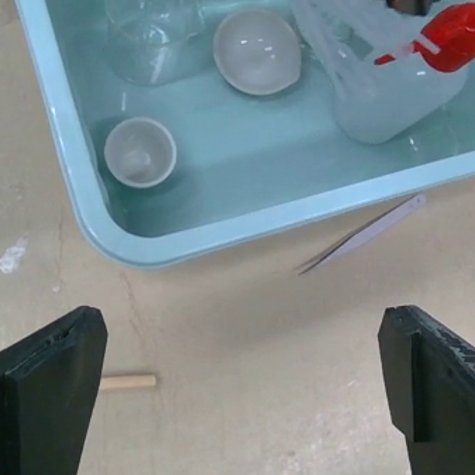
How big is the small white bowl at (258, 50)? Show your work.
Real size ~ 6.4 cm
Edges: (213, 52), (300, 52)
Apparent size = 300 - 213 = 87 px
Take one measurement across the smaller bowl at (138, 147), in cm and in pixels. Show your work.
Real size ~ 4.6 cm
Edges: (139, 117), (139, 188)
Apparent size = 188 - 117 = 71 px
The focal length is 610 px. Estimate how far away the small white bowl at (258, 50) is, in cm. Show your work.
Depth = focal length * real size / apparent size = 610 * 6.4 / 87 = 44.9 cm
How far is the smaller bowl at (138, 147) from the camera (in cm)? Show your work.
Depth = focal length * real size / apparent size = 610 * 4.6 / 71 = 39.5 cm
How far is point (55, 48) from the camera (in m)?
0.272
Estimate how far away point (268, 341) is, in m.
0.424
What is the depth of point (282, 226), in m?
0.288
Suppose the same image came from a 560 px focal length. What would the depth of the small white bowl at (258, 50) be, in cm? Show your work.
Depth = focal length * real size / apparent size = 560 * 6.4 / 87 = 41.2 cm
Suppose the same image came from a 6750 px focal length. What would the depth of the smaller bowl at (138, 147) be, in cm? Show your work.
Depth = focal length * real size / apparent size = 6750 * 4.6 / 71 = 437.3 cm
